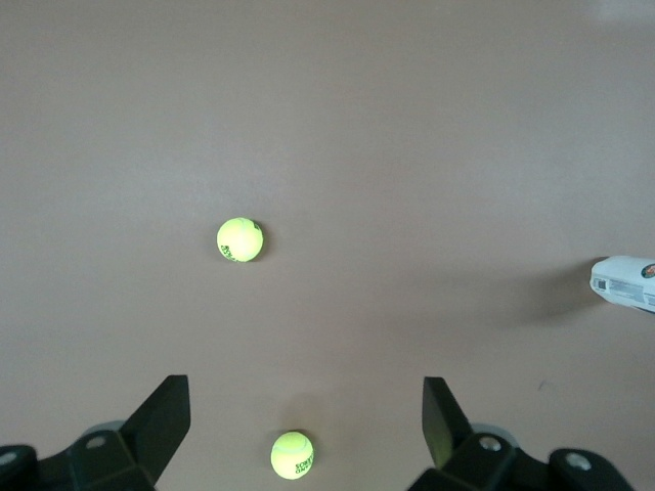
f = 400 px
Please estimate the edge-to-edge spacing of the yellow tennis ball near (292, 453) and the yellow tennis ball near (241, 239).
0.29 m
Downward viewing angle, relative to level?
86°
